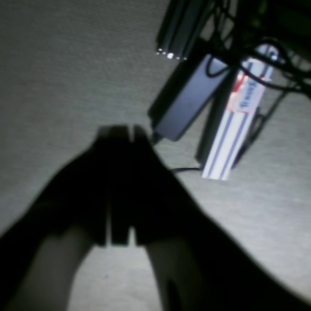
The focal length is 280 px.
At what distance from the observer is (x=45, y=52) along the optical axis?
24.58 inches

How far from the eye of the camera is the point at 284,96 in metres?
0.643

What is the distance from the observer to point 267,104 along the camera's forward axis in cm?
65.1

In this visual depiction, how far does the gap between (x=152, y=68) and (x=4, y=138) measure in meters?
0.463

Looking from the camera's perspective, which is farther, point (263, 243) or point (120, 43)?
point (263, 243)

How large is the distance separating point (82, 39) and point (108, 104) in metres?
0.156

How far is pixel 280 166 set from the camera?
2.435ft

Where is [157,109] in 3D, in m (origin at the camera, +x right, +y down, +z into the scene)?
(0.001, -0.111, 0.683)

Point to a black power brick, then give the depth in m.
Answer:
(185, 105), 0.649 m

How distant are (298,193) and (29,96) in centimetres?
74.4

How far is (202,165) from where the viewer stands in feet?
2.462

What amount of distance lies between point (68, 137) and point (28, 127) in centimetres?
11.4

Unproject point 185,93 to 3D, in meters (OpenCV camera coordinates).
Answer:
(0.061, -0.136, 0.634)

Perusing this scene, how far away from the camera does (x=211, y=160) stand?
734mm

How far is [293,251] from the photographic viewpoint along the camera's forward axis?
89.0 centimetres

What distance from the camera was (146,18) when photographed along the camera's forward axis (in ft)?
1.910
